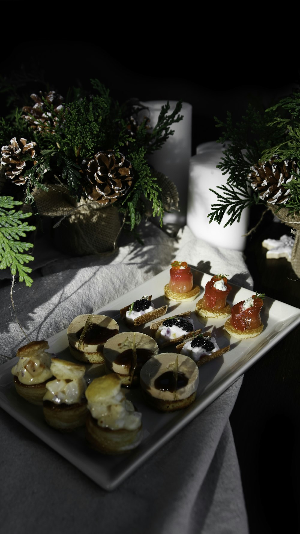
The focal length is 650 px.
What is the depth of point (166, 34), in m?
0.833
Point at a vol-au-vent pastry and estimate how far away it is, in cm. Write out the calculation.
Position in the image: (111, 417)
Edges: (101, 377), (121, 453)
Apparent span = sqrt((121 - 101)^2 + (453 - 377)^2) = 79 px
True span ≈ 6.0 cm
Distance from the camera = focal length * true span / apparent span = 650 * 6.0 / 79 = 49.4 cm
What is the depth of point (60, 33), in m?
0.858
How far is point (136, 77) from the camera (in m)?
0.890
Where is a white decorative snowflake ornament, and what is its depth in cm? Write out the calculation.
Position in the image: (279, 247)
Edges: (265, 248), (293, 246)
Apparent span = sqrt((293 - 265)^2 + (248 - 246)^2) = 28 px
True span ≈ 3.3 cm
Distance from the camera = focal length * true span / apparent span = 650 * 3.3 / 28 = 76.6 cm
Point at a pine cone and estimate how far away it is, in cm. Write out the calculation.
Position in the image: (108, 177)
Edges: (99, 203), (114, 150)
Apparent span = sqrt((114 - 99)^2 + (203 - 150)^2) = 55 px
True span ≈ 5.4 cm
Distance from the camera = focal length * true span / apparent span = 650 * 5.4 / 55 = 63.8 cm
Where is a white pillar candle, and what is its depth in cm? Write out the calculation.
Position in the image: (174, 155)
Edges: (169, 101), (181, 225)
Apparent span = sqrt((181 - 169)^2 + (225 - 101)^2) = 125 px
True span ≈ 14.9 cm
Distance from the camera = focal length * true span / apparent span = 650 * 14.9 / 125 = 77.5 cm
